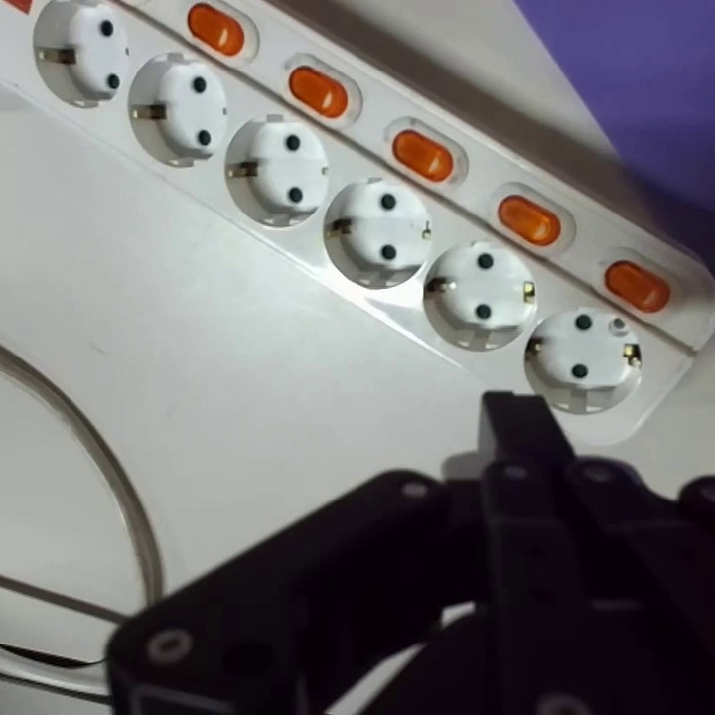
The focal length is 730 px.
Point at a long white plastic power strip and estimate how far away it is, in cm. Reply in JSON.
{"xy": [79, 53], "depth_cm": 28.0}
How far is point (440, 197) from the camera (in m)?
0.250
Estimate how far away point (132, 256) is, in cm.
32.9
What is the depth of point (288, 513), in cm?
35.4
